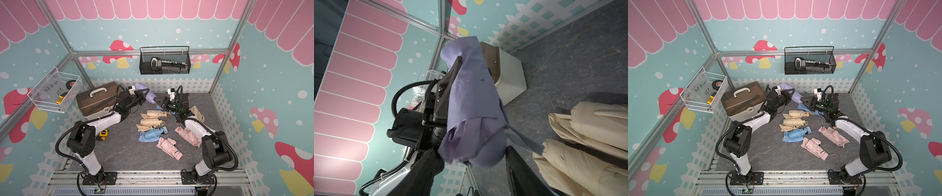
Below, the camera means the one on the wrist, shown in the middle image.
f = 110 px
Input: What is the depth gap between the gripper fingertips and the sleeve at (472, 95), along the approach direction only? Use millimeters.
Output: 32 millimeters.
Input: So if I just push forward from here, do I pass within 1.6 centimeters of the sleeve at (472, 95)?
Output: No.
